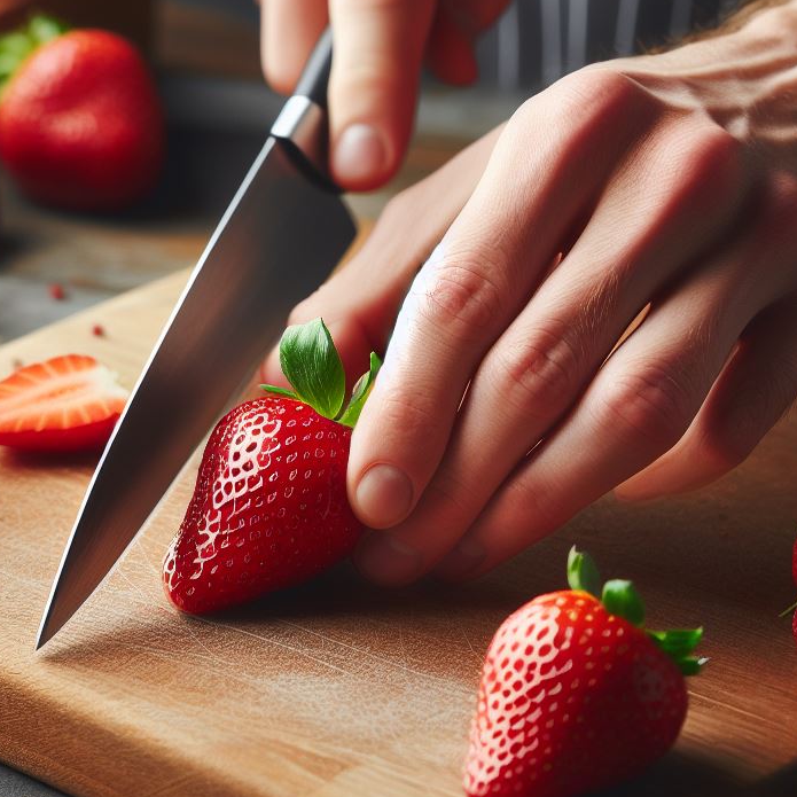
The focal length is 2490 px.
Compute the norm of the vector from the strawberry at (272, 484) to the paring knife at (216, 334). -> about 6.0 centimetres
Between the surface at (116, 630) and the surface at (84, 190), how far is it? -> about 31.7 centimetres
What's the distance from my viewpoint to the paring knife at (216, 334)? -> about 57.4 centimetres
I want to know how far the surface at (116, 630) is from the camera. -> about 52.8 centimetres
Which is nearer to us in this shot, the strawberry at (272, 484) or the surface at (84, 190)? -> the strawberry at (272, 484)
